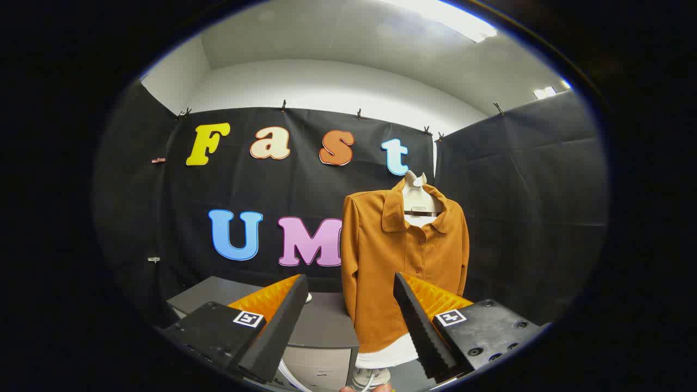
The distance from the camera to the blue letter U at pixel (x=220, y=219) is 29.6 inches.
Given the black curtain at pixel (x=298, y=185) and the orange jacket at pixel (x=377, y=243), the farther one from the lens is the black curtain.
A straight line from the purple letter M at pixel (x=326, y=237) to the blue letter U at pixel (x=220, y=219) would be 23.8 inches long.
